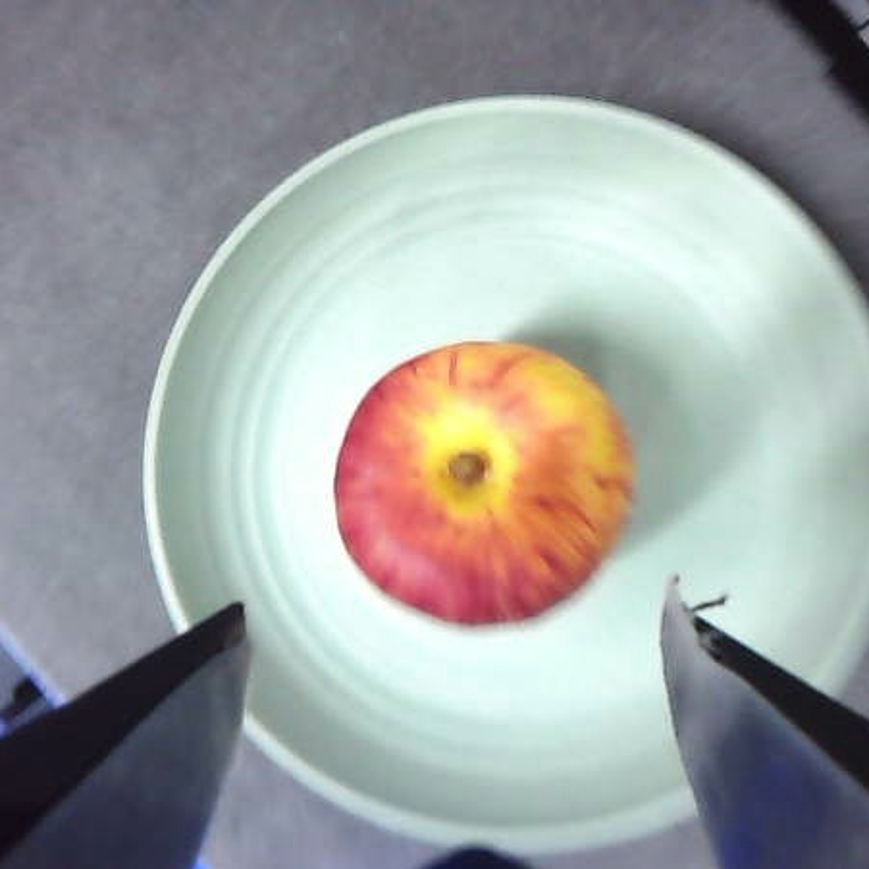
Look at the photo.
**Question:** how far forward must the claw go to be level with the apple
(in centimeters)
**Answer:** 5.8 cm

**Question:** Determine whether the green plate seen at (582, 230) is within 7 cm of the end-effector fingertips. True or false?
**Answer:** False

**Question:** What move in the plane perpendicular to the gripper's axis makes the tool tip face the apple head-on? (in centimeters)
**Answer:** Right: 0.5 cm, up: 0.4 cm

